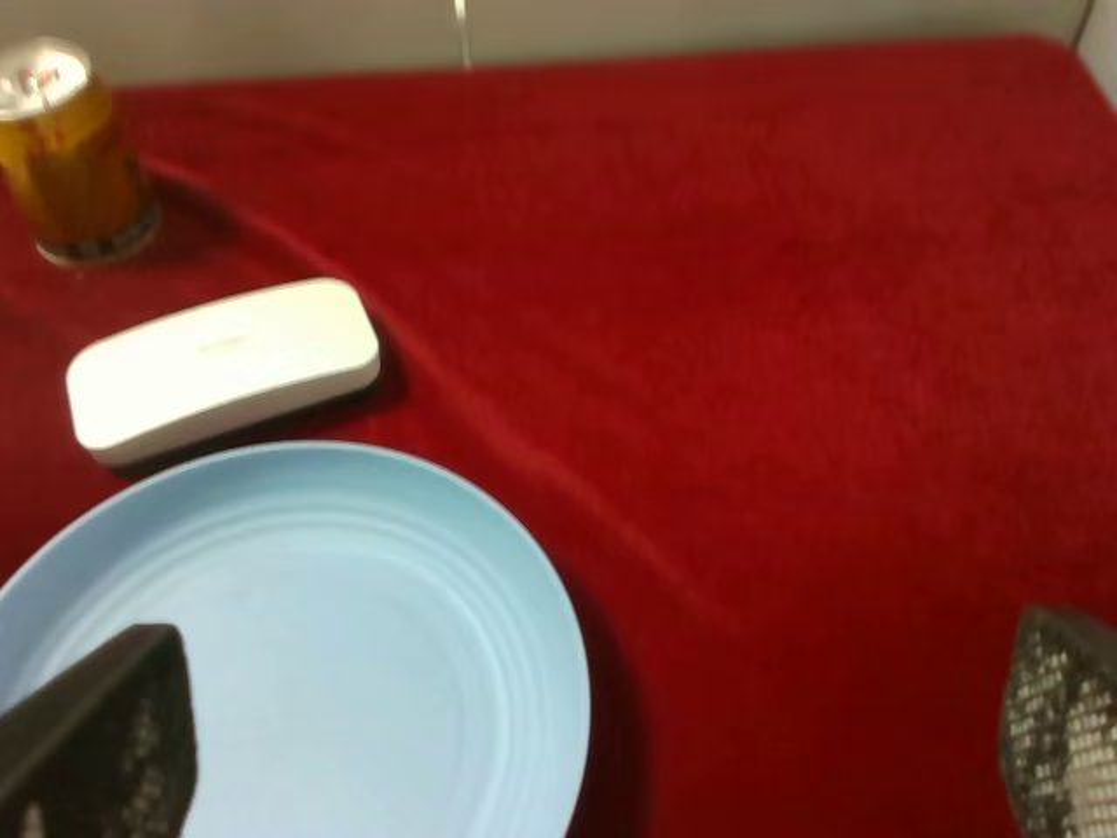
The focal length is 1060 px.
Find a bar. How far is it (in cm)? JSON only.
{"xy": [222, 370], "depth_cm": 45.0}
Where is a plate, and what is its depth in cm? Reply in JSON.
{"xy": [315, 646], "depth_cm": 39.9}
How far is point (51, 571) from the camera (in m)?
0.399
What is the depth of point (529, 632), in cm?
38.8
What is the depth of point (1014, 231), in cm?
53.7
